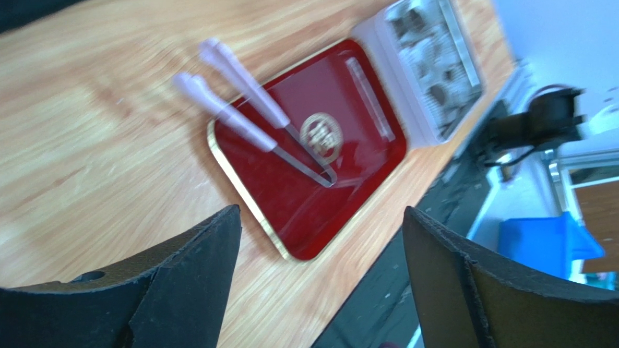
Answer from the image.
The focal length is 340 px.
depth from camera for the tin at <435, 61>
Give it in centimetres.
Roughly 48.9 cm

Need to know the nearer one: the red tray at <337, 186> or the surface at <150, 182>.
The surface at <150, 182>

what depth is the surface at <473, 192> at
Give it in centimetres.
Roughly 56.4 cm

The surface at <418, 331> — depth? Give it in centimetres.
Roughly 43.5 cm

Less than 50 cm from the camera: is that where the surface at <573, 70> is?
No

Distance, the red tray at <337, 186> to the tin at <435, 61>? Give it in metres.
Roughly 0.261 m

